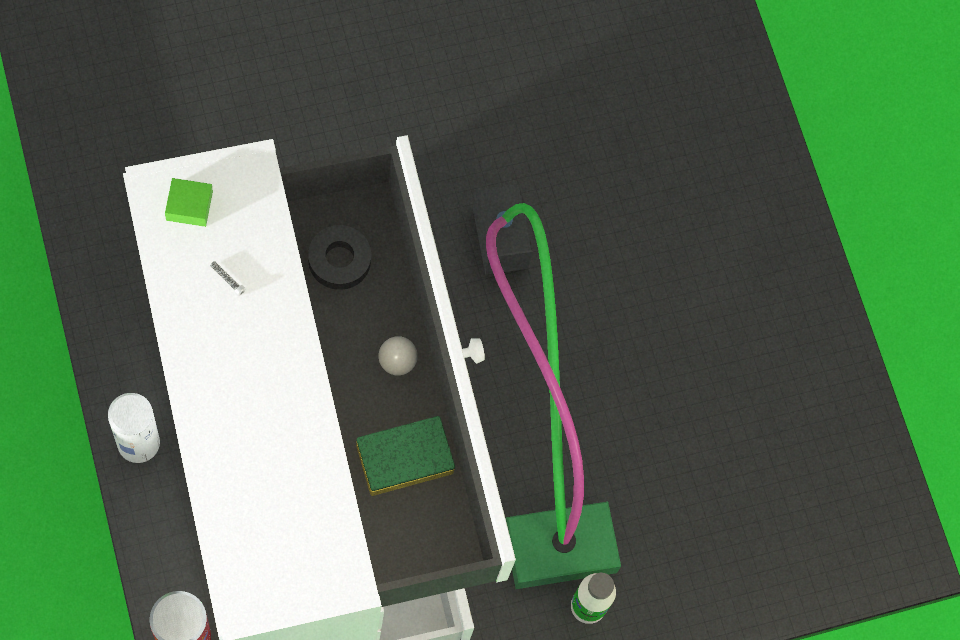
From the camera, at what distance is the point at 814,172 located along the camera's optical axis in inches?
110.60

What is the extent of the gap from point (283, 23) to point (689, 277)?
25.58 inches

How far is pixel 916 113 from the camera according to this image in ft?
11.695

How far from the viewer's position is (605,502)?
259.2cm

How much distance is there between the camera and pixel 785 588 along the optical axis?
2.616 meters

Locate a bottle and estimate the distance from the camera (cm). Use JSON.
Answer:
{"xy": [593, 598], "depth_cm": 248.4}

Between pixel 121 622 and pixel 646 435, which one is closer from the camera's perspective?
pixel 646 435

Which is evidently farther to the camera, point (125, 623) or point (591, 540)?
point (125, 623)

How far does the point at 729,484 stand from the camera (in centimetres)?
265.5

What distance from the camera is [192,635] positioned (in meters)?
2.418

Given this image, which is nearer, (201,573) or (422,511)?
(422,511)

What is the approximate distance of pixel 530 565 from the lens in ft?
8.390

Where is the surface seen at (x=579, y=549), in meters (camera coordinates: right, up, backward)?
(0.123, -0.284, -2.569)

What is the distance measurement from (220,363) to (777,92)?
1.027 metres

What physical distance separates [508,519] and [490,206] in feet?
1.345

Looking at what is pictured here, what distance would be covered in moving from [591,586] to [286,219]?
599 mm

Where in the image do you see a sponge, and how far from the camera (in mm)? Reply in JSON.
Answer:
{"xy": [405, 455], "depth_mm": 2232}

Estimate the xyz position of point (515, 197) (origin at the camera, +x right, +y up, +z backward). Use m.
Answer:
(0.046, 0.159, -2.693)

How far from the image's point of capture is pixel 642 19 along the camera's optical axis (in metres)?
2.866
